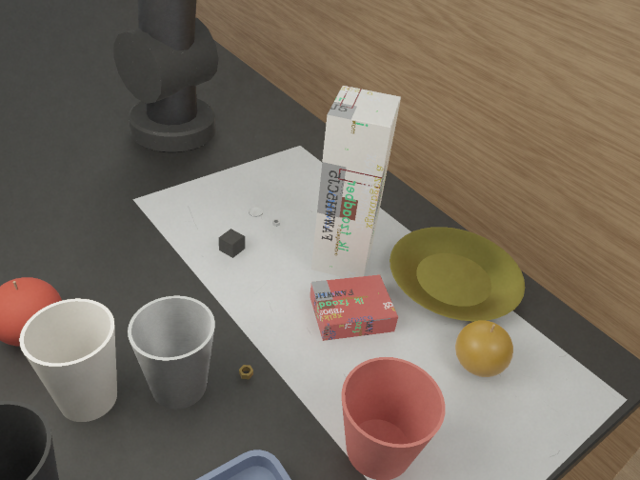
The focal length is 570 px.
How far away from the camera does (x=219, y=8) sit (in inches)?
68.70

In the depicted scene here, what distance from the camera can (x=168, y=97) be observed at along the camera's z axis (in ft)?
2.817

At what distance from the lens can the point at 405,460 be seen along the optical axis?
0.480 metres

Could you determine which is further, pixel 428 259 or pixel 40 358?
pixel 428 259

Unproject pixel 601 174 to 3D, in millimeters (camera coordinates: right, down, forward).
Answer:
(454, -105, 908)

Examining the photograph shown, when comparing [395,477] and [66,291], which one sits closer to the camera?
[395,477]

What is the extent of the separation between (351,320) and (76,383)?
27.9 centimetres

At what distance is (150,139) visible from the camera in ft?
2.874

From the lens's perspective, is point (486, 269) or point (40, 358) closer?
point (40, 358)

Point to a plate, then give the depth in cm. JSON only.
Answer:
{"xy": [457, 273], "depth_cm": 72.9}

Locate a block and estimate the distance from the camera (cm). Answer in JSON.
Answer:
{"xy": [231, 243], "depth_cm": 70.8}

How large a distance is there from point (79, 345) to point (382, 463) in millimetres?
302

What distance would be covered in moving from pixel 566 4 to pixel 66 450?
2.911 feet

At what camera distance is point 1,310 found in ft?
1.819

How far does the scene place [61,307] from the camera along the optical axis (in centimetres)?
51.5

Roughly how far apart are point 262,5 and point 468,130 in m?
0.757

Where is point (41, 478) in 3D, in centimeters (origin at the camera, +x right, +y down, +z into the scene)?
(-19.2, 16.5, 39.7)

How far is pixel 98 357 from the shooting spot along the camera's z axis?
0.482 m

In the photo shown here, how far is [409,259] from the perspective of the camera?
2.404ft

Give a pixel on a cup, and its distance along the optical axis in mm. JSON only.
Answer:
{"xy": [173, 338], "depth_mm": 567}
